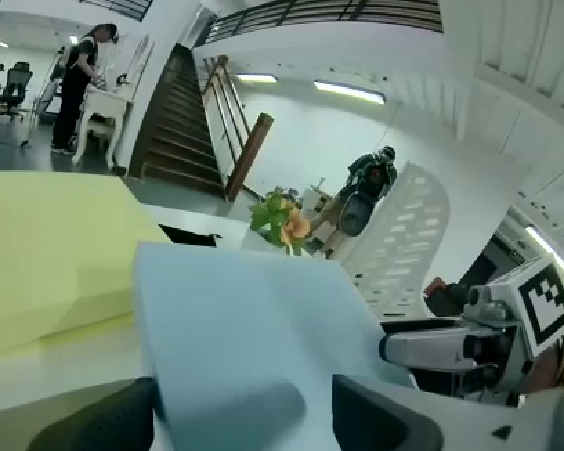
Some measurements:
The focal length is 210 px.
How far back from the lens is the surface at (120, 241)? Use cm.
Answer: In camera coordinates, the surface at (120, 241) has a depth of 18.9 cm.
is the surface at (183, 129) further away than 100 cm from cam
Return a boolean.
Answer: True
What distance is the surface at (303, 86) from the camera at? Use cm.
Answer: Along the camera's viewing axis, the surface at (303, 86) is 408.9 cm out.
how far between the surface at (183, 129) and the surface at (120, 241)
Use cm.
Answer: The direct distance between the surface at (183, 129) and the surface at (120, 241) works out to 338.9 cm.
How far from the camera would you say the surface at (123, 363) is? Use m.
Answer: Relative to the camera, the surface at (123, 363) sits at a depth of 0.107 m.
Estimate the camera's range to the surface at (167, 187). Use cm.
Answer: In this image, the depth of the surface at (167, 187) is roughly 222.1 cm.
